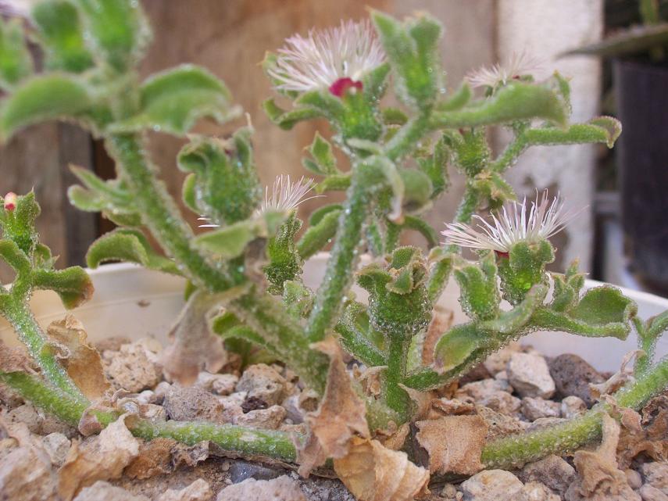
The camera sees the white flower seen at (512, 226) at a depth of 17.0 centimetres.
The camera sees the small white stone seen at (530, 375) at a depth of 19.9 centimetres.
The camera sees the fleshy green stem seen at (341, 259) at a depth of 14.2 centimetres.
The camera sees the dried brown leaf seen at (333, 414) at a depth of 14.2 centimetres.
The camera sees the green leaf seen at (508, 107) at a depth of 13.3 centimetres.
